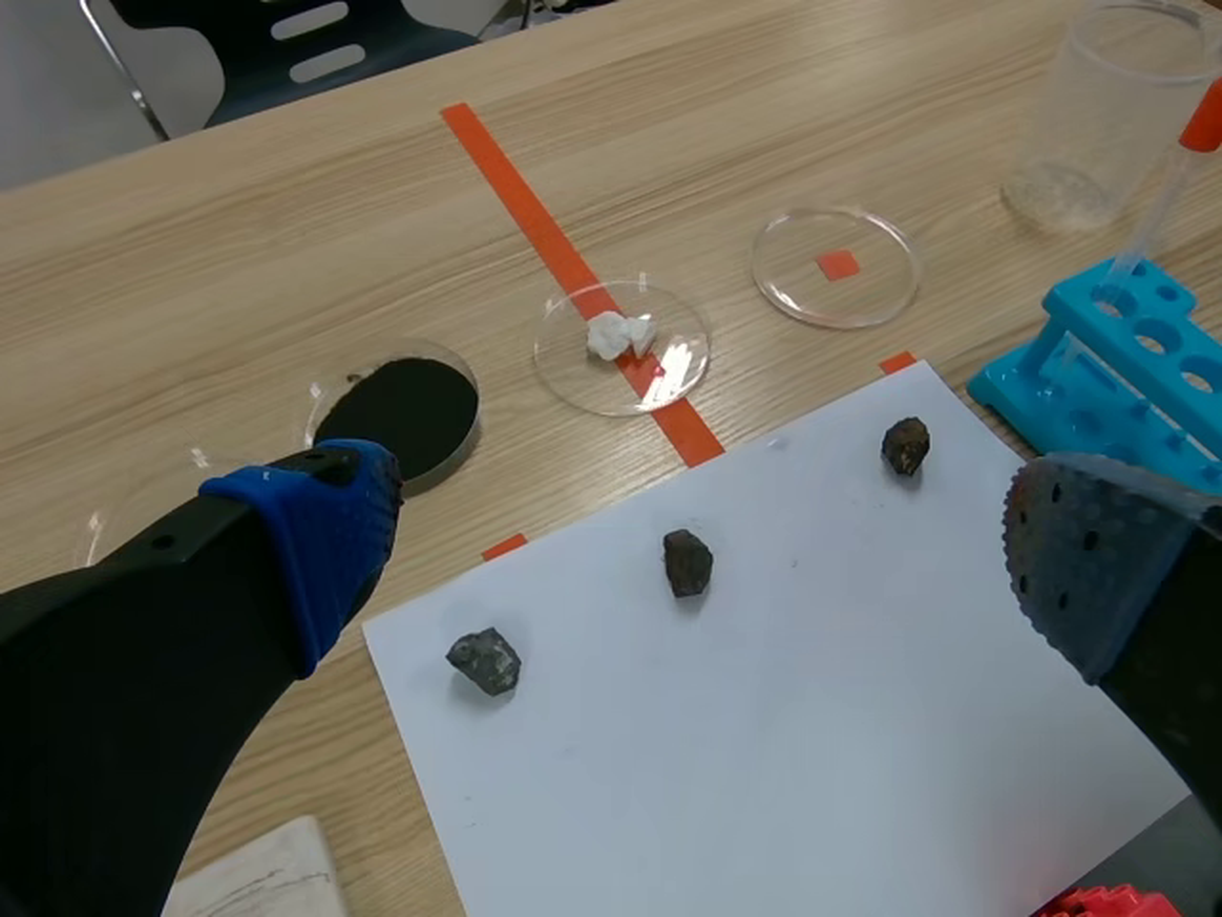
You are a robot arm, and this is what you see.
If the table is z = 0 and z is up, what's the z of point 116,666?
Its height is 23.6 cm.

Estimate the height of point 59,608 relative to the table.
Its height is 24.4 cm.

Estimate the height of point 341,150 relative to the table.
Its height is 0.0 cm.

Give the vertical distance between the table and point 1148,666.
Its height is 21.8 cm.

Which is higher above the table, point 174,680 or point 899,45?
It's point 174,680.

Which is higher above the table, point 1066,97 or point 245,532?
Point 245,532 is higher.

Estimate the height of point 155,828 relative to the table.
Its height is 22.2 cm.

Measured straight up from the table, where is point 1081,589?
It's 21.4 cm up.

